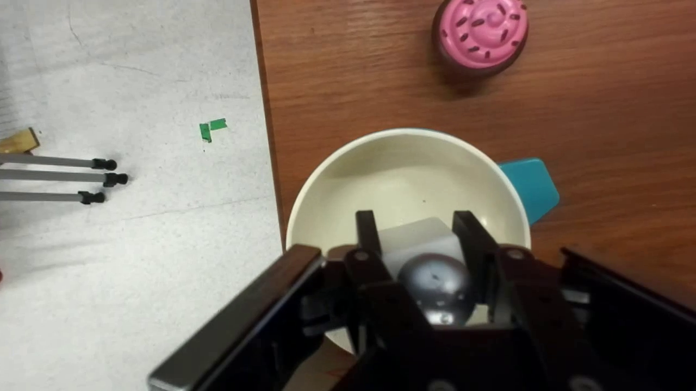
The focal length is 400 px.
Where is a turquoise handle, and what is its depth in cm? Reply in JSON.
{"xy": [530, 188], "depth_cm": 19.8}
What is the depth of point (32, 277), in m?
1.081
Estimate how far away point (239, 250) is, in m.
1.030
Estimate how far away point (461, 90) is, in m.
0.251
